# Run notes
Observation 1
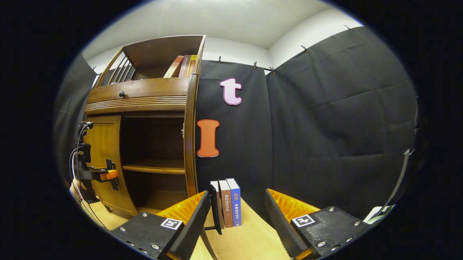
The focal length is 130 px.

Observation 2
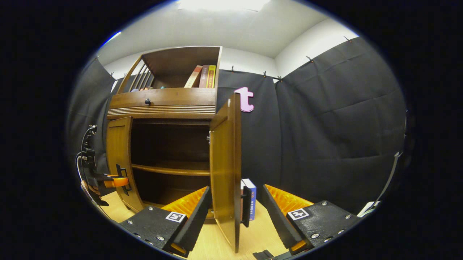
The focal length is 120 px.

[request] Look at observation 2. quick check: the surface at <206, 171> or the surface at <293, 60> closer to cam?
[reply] The surface at <206, 171>
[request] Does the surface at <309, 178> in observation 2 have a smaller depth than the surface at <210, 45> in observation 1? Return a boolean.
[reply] True
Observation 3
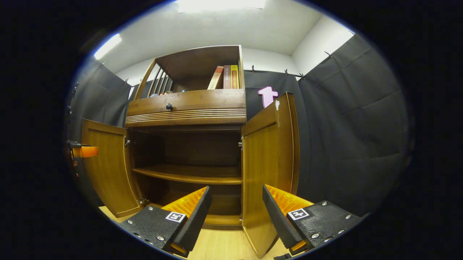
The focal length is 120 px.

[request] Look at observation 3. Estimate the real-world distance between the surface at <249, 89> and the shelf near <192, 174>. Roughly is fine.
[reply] Roughly 0.99 meters
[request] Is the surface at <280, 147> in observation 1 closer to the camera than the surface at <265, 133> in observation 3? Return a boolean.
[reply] False
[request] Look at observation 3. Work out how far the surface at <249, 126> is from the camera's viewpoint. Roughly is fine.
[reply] Roughly 0.32 meters
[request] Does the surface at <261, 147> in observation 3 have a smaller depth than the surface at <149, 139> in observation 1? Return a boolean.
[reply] True
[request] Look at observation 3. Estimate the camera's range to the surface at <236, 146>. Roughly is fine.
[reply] Roughly 0.82 meters
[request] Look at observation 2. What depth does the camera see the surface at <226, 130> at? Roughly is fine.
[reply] Roughly 0.21 meters
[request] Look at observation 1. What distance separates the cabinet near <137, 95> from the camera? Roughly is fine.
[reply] Roughly 0.36 meters
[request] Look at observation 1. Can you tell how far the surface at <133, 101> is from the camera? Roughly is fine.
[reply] Roughly 0.35 meters
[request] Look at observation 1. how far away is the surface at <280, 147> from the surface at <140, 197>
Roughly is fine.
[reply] Roughly 1.18 meters
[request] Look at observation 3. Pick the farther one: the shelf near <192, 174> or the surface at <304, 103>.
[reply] The surface at <304, 103>
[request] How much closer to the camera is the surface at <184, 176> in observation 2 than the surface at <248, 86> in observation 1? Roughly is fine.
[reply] 0.40 meters
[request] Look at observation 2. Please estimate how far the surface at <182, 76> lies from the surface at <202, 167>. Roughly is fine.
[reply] Roughly 0.89 meters
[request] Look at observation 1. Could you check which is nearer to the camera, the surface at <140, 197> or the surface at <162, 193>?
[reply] The surface at <140, 197>
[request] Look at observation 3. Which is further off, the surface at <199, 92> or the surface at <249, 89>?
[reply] The surface at <249, 89>
